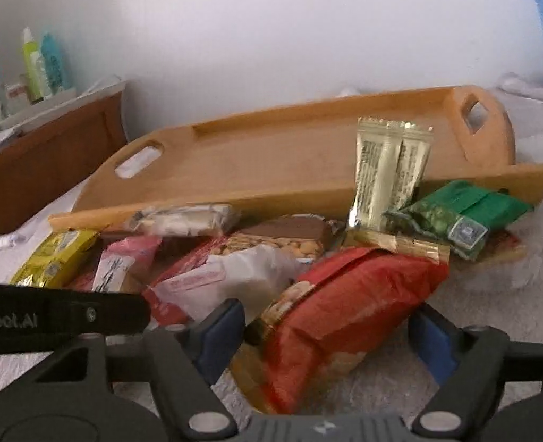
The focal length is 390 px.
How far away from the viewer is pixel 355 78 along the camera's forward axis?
64.8 centimetres

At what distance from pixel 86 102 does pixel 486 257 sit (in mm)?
734

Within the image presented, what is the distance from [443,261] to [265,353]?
64 mm

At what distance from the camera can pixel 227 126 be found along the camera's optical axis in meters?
0.479

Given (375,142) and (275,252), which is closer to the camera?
(275,252)

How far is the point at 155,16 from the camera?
70.6 cm

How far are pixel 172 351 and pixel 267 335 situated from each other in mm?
42

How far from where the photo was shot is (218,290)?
16.4cm

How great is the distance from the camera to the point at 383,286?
4.67 inches

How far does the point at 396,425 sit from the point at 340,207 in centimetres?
17.1

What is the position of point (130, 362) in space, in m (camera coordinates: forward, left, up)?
(0.085, 0.034, -0.033)

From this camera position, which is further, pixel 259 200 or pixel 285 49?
pixel 285 49

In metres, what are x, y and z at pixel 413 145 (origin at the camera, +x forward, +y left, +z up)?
(0.192, -0.072, 0.039)

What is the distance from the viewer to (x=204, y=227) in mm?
217

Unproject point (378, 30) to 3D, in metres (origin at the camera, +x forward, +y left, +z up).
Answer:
(0.593, -0.172, 0.320)

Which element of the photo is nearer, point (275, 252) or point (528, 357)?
point (528, 357)

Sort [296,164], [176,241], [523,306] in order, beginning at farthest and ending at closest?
[296,164], [176,241], [523,306]

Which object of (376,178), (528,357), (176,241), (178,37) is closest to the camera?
(528,357)

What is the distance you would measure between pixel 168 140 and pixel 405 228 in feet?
1.139

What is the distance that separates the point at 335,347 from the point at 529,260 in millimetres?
109

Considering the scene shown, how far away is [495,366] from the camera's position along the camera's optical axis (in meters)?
0.069

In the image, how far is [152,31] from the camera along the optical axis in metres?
0.723

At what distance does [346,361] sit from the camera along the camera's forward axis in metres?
0.119
